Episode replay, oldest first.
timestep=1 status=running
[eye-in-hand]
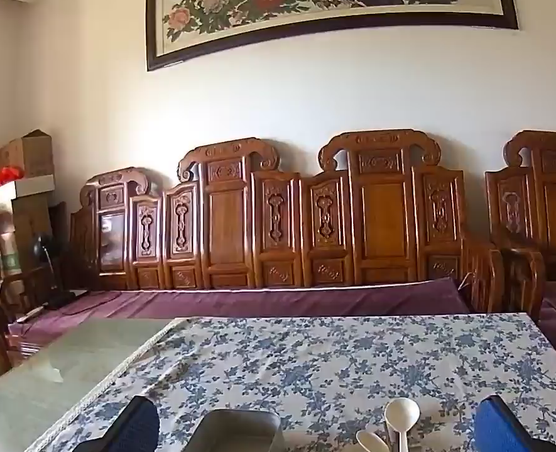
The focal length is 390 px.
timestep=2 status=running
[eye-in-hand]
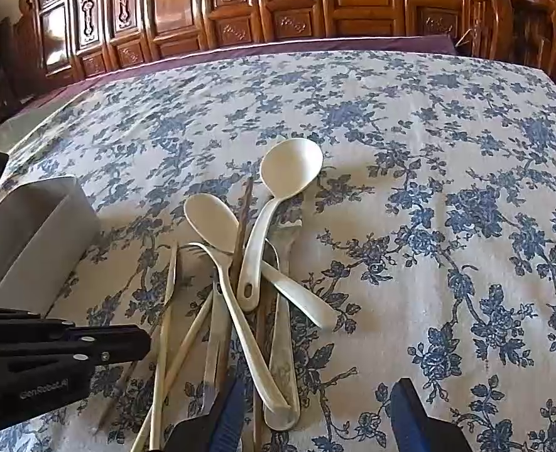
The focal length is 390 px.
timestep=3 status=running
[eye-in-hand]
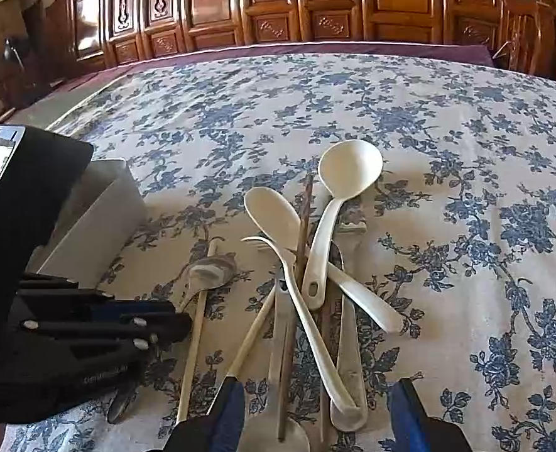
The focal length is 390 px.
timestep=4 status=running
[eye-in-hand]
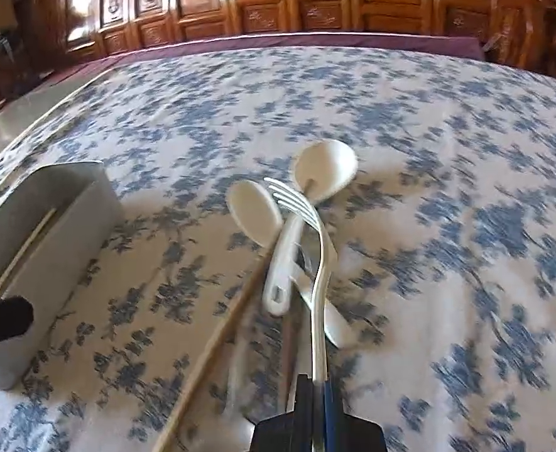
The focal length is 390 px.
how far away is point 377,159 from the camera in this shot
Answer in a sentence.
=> Seen from the camera, point 377,159 lies at a depth of 1.2 feet.
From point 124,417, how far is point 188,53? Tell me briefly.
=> distance from point 124,417 to point 188,53 is roughly 4.1 feet
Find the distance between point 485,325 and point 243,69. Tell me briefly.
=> From point 485,325 to point 243,69 it is 1.8 feet.
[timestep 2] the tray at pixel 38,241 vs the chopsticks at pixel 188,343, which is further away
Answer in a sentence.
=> Between the tray at pixel 38,241 and the chopsticks at pixel 188,343, the object deeper in the scene is the tray.
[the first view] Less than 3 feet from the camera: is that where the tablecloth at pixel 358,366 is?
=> yes
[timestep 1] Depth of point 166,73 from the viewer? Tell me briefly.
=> The z-distance from the camera to point 166,73 is 6.2 feet.
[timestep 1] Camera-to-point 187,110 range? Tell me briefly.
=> Point 187,110 is at a depth of 6.2 feet.
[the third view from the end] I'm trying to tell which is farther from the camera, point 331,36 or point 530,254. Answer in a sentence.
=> As for point 331,36 and point 530,254, the farther away is point 331,36.
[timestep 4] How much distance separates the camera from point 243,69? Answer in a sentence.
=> The distance between the camera and point 243,69 comes out to 2.0 feet.
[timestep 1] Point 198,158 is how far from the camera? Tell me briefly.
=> The camera is separated from point 198,158 by 6.1 feet.
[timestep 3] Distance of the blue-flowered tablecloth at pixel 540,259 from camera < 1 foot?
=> yes
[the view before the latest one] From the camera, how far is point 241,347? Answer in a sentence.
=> The distance between the camera and point 241,347 comes out to 0.7 feet.
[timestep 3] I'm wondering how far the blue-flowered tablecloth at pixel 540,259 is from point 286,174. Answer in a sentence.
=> The 3D distance between point 286,174 and the blue-flowered tablecloth at pixel 540,259 comes to 0.8 feet.
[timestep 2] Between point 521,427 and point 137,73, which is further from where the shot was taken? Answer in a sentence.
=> Between point 137,73 and point 521,427, the one lying at greater depth is point 137,73.
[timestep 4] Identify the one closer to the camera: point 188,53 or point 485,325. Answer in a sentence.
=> Out of point 188,53 and point 485,325, closest to the camera is point 485,325.
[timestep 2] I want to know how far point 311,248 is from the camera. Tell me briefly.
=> Point 311,248 is at a depth of 0.9 feet.
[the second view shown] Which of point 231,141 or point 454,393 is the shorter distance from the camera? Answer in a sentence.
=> Of point 231,141 and point 454,393, the shallower in depth is point 454,393.
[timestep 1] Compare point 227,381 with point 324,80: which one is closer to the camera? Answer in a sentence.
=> Between point 227,381 and point 324,80, the one closer to the camera is point 227,381.
